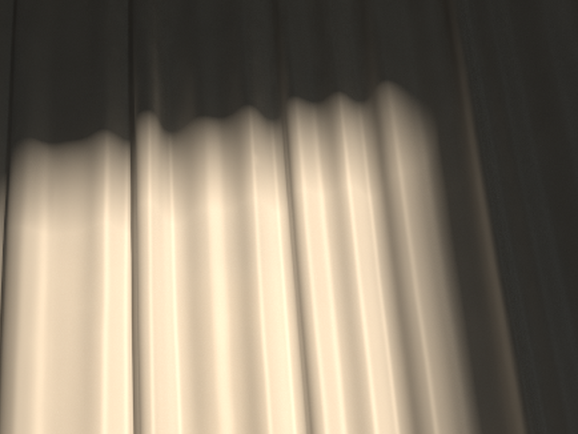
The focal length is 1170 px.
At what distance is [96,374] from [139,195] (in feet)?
2.63

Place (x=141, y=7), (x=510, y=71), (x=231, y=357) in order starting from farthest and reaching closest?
(x=141, y=7) → (x=510, y=71) → (x=231, y=357)

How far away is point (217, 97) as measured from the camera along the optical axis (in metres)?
5.17

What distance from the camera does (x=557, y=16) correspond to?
5084 millimetres

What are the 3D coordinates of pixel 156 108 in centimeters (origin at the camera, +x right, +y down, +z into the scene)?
(-58, -47, 513)

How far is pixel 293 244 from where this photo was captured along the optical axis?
4.75 metres

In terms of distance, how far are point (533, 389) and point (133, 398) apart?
151cm

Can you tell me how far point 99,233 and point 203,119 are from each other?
2.24 ft

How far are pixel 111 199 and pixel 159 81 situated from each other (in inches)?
23.9

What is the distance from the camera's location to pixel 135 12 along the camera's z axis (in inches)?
213

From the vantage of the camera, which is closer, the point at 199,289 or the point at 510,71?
the point at 199,289

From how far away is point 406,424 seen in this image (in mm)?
4291

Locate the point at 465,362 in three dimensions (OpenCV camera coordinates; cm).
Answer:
(65, 54, 438)

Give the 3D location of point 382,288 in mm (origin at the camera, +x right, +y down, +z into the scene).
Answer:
(362, 280, 4610)

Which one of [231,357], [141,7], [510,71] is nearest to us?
[231,357]

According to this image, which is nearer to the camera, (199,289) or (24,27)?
(199,289)

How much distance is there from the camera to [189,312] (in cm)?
467

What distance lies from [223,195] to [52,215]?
746mm

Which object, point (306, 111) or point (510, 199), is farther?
point (306, 111)

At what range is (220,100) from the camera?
517cm

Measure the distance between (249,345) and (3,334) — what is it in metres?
1.03

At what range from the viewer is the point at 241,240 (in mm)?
4765

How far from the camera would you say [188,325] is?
4643 mm
